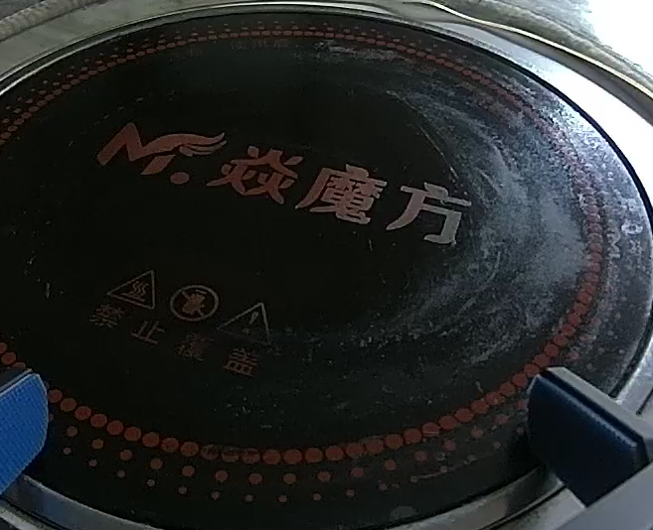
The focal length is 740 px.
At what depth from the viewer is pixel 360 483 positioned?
0.480 feet

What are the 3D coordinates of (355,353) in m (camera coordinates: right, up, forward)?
(0.007, -0.021, 0.171)

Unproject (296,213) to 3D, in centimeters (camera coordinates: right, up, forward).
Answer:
(-0.8, 1.4, 20.6)

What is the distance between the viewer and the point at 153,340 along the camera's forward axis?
17.1 centimetres

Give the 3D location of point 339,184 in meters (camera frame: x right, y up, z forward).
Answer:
(0.004, 0.024, 0.216)

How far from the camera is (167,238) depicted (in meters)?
0.197

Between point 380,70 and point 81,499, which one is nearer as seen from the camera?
point 81,499

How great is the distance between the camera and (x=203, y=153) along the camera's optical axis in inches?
8.87

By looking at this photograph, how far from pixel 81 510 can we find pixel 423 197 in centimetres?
12.8

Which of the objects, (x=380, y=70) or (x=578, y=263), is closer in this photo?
(x=578, y=263)

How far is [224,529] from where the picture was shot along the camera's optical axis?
13.8 centimetres

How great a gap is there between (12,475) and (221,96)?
166mm

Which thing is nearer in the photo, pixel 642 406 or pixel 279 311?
pixel 642 406

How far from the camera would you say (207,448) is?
0.151 metres

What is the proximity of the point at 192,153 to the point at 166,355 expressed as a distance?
0.080 metres

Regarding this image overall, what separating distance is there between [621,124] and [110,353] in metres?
0.187

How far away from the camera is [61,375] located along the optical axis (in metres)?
0.162

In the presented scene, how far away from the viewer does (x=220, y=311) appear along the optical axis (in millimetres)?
179

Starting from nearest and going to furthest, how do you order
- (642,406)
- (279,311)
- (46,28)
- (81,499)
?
(81,499), (642,406), (279,311), (46,28)

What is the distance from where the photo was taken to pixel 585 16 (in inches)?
12.15

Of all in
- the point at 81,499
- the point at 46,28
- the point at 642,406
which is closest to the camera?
the point at 81,499

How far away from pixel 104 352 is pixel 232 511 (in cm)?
5.2

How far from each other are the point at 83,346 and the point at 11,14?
7.74 inches
